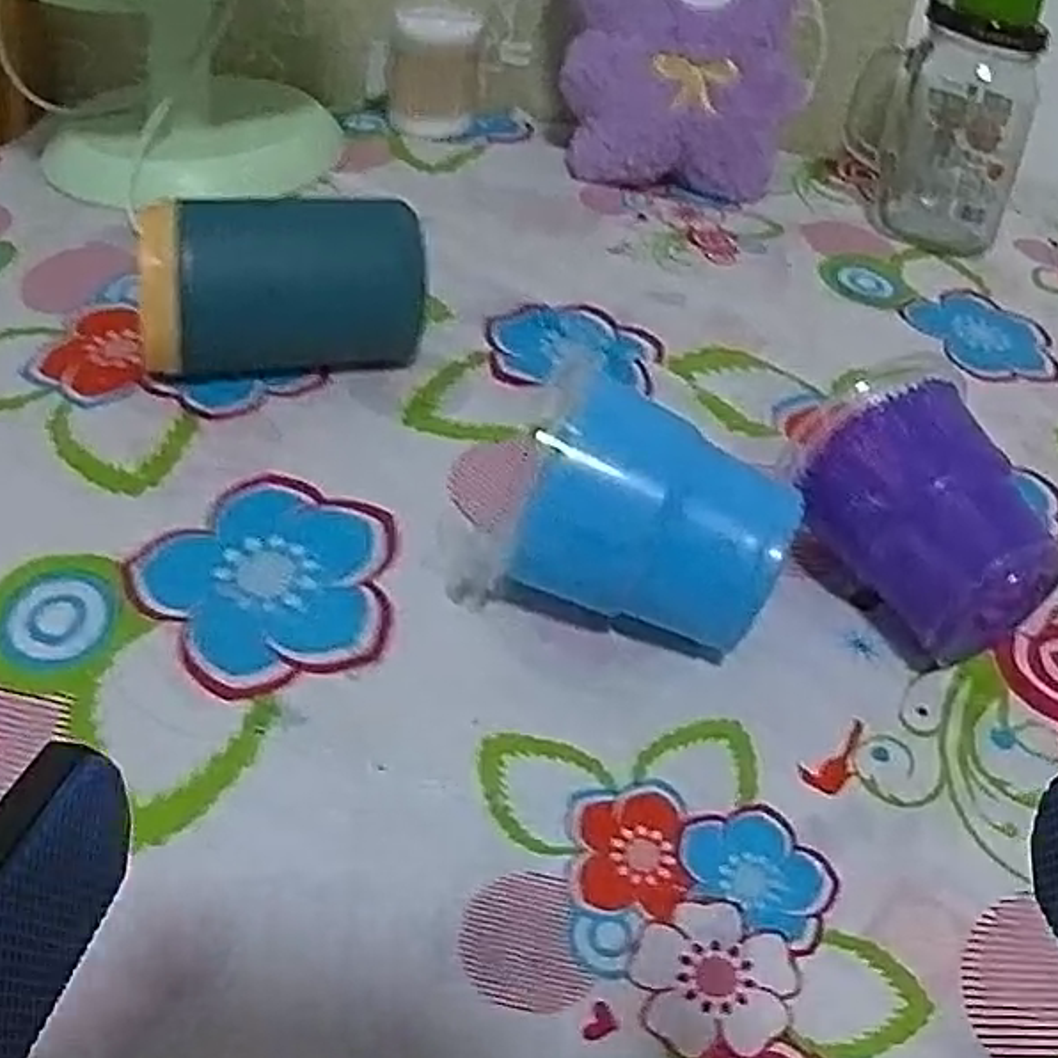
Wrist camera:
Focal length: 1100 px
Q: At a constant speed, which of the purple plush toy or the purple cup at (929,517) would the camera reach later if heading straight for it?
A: the purple plush toy
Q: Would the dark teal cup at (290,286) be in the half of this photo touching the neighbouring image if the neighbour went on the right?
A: no
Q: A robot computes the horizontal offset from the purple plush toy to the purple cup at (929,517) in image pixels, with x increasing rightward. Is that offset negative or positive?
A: positive
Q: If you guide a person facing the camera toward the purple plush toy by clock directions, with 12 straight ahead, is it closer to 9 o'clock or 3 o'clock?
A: 9 o'clock
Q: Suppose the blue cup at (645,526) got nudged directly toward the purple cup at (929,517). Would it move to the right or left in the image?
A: right
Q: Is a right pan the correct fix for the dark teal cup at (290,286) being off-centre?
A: no
